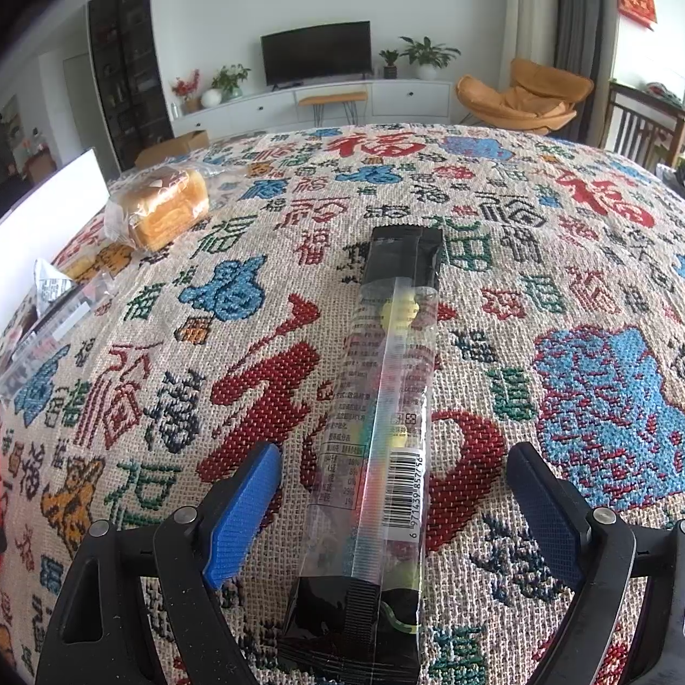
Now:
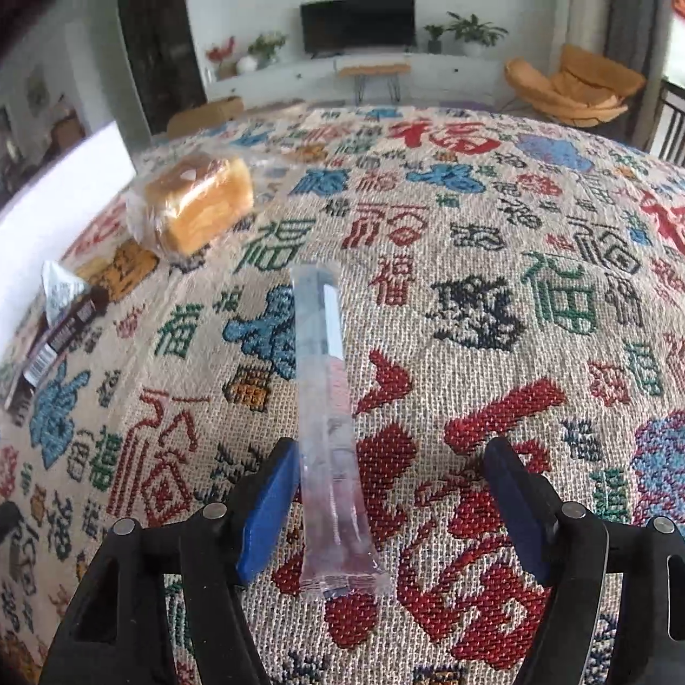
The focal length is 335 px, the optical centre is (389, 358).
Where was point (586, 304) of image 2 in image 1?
[482, 249]
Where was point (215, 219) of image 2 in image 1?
[178, 220]
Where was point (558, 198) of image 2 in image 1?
[469, 180]
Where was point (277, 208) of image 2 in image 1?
[227, 210]
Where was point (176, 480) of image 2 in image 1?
[130, 403]
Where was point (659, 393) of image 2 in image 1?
[561, 311]
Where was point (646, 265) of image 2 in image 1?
[553, 221]
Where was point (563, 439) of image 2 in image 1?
[453, 344]
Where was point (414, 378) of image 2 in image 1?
[321, 309]
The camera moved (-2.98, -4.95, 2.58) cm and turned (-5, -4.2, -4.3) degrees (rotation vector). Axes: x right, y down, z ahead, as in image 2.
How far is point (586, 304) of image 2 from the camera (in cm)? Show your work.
In image 1: (482, 249)
Lens distortion: too large to triangulate
Estimated depth ~ 15.6 cm
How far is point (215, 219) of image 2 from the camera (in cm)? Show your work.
In image 1: (178, 220)
Lens distortion: too large to triangulate
Estimated depth ~ 19.0 cm
